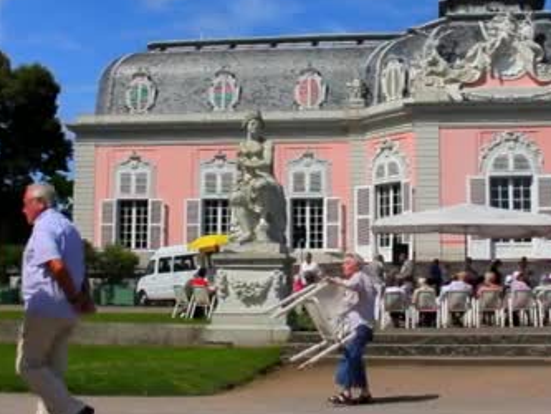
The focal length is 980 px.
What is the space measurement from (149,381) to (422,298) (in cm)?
751

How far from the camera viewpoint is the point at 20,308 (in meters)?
25.1

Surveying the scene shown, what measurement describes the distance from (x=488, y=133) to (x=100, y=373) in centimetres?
2147

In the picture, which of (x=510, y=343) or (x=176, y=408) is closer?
(x=176, y=408)

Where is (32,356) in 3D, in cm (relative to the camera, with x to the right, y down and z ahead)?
(-144, 89, 598)

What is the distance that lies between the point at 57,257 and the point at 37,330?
0.47 m

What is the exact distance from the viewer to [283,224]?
15.2 m

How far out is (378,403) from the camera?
8.73 metres

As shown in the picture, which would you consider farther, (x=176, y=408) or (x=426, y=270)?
(x=426, y=270)

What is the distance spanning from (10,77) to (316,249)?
58.2 ft

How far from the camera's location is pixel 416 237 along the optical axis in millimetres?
28790

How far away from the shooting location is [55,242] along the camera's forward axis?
5.91 meters

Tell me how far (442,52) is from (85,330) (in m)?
18.8

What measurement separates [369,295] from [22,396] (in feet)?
10.6

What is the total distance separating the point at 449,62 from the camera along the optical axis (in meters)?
30.7

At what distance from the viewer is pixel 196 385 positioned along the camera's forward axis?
979 centimetres

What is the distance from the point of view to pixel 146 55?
122 feet

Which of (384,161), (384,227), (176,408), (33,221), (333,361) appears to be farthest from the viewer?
(384,161)

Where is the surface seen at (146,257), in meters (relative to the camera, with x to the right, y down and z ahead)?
(-4.47, 1.75, 34.64)

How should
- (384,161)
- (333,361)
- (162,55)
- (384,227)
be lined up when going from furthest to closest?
(162,55)
(384,161)
(384,227)
(333,361)

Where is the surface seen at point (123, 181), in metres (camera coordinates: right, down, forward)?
(-5.39, -0.92, 35.33)

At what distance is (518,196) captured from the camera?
29.6 metres

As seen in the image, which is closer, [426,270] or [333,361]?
[333,361]
